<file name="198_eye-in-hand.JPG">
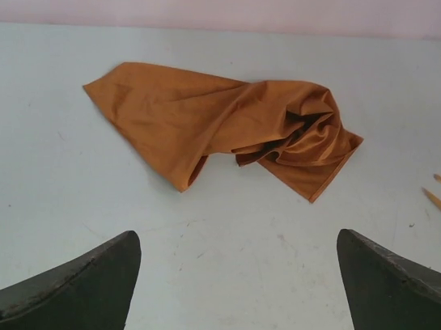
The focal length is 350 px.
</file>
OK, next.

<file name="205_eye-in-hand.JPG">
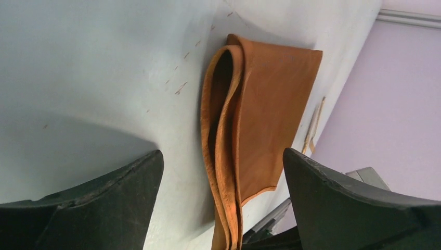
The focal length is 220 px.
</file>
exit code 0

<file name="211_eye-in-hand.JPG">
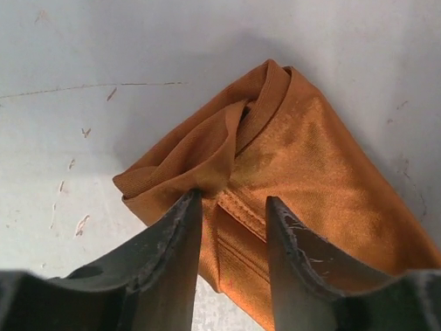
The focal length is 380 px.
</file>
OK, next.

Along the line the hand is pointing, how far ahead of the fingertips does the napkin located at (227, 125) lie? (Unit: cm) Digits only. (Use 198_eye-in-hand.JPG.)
34.9
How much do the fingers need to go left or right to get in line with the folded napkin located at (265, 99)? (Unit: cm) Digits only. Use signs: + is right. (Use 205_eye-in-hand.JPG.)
+5.0
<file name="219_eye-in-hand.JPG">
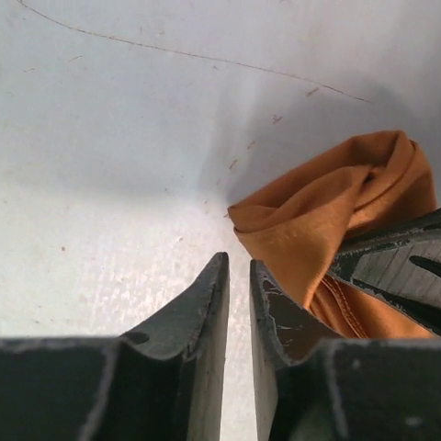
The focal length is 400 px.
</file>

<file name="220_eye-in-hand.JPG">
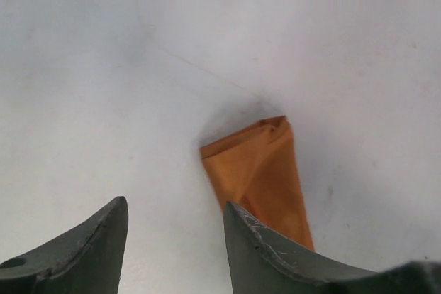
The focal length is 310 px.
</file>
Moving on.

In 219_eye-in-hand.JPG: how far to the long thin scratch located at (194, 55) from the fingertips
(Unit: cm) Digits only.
8.4
